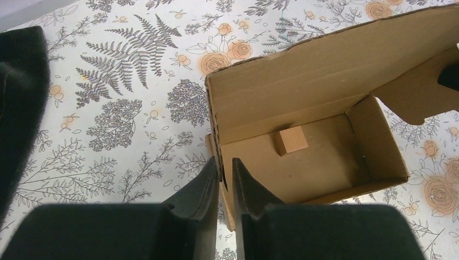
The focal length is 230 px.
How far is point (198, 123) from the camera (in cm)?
27.6
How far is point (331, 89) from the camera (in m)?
0.175
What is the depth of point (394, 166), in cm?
24.3
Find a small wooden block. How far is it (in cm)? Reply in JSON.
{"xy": [291, 141], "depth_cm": 25.0}
